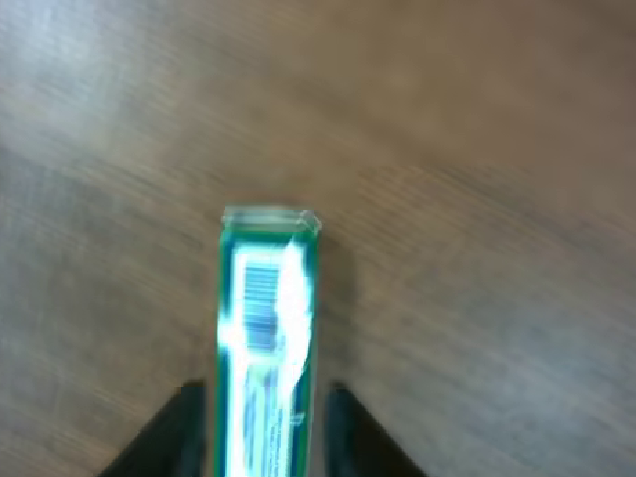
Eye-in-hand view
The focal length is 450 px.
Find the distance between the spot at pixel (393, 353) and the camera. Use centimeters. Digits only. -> 15.1
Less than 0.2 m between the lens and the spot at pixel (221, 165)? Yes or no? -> yes
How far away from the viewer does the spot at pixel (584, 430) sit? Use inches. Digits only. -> 6.3
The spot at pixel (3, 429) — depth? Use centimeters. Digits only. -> 14.2
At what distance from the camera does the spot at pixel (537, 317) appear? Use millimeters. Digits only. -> 154
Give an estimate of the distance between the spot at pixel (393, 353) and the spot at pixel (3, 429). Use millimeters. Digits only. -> 135
